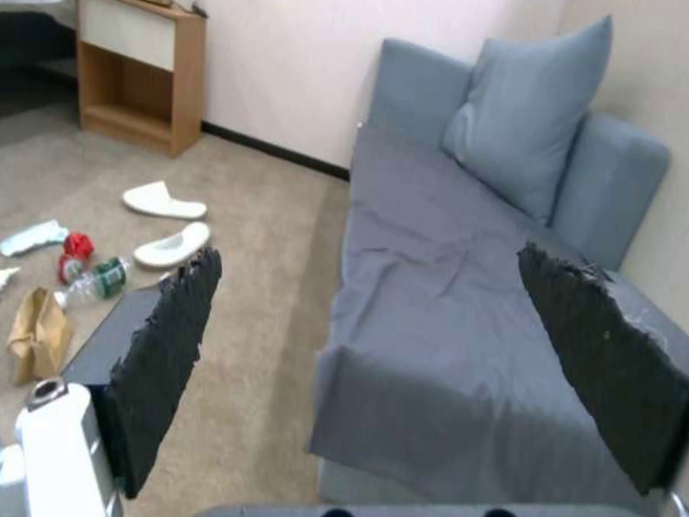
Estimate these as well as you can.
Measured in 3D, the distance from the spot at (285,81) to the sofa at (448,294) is 1.5 metres.
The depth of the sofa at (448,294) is 0.7 metres.
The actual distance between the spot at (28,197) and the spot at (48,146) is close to 0.4 metres.
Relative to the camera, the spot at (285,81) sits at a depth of 1.8 metres.
